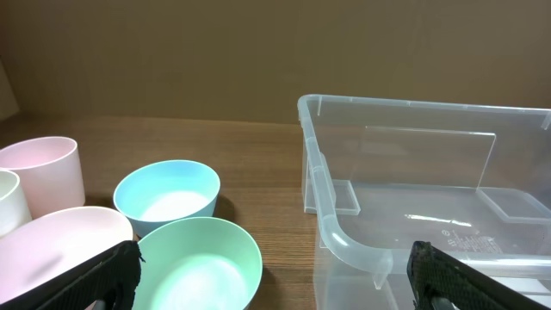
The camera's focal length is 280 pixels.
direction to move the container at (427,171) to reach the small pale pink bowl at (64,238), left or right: left
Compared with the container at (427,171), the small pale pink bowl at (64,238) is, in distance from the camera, closer.
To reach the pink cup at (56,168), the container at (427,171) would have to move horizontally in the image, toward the left.
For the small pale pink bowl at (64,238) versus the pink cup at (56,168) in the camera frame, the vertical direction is down.
